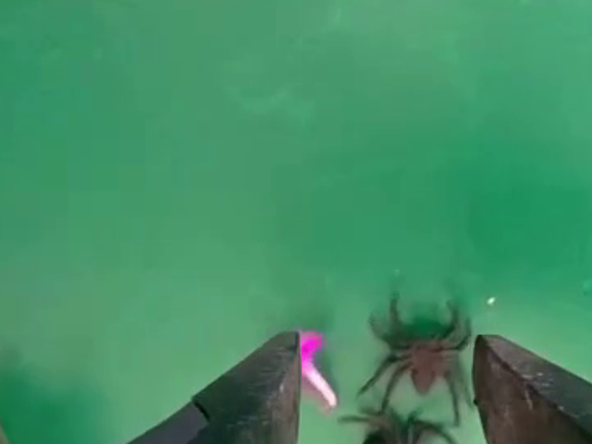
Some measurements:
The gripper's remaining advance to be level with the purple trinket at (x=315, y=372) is 3 centimetres.
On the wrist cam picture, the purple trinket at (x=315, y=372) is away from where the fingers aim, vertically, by 2 centimetres down.
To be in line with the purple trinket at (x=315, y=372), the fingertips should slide 2 centimetres to the left.
